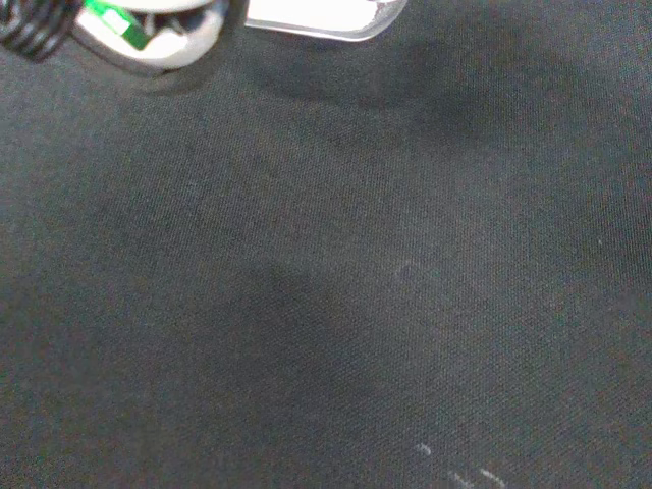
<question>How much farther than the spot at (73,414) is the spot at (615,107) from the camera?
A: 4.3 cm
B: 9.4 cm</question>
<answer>A</answer>
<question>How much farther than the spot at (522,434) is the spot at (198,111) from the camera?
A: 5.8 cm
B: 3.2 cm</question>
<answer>B</answer>
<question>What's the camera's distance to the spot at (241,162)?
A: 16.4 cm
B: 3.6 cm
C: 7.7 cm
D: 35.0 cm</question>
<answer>A</answer>
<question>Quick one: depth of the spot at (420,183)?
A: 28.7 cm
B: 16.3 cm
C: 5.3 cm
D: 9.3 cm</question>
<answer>B</answer>
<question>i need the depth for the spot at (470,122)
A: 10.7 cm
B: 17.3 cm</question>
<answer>B</answer>
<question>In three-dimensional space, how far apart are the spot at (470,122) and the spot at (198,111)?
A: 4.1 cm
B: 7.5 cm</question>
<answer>B</answer>
